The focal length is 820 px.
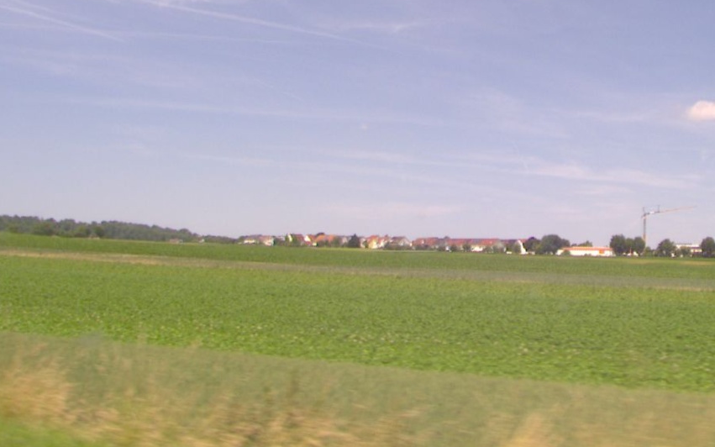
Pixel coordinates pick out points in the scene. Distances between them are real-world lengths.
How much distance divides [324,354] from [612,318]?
18.5 metres

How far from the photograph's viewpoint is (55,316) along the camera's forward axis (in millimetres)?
33390

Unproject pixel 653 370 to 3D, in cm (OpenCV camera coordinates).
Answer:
(727, 350, 1950)

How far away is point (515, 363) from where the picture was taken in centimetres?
2065

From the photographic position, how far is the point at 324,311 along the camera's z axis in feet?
123

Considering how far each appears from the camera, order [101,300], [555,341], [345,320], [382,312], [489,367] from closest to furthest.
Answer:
[489,367] → [555,341] → [345,320] → [382,312] → [101,300]

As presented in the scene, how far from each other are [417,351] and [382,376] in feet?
19.8

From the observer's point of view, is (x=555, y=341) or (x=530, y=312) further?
(x=530, y=312)

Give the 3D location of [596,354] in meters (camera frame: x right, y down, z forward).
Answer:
(6.83, 3.64, 22.94)

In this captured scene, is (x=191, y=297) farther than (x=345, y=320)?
Yes

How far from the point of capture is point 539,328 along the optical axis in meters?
30.7

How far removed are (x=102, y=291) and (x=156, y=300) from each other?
6.56 metres

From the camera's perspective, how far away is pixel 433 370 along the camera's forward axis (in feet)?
62.2

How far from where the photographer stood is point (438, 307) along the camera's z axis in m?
40.9

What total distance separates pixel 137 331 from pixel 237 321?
5.20m

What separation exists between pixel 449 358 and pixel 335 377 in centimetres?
586

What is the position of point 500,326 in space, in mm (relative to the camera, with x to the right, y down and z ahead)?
(5477, 3816, 31275)

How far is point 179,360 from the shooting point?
19272 mm

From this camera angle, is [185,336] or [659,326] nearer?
[185,336]

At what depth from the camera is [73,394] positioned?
1462 cm

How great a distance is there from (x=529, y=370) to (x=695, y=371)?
414 cm

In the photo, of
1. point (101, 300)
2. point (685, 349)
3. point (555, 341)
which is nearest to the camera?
point (685, 349)

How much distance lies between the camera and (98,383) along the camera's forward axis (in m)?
15.4
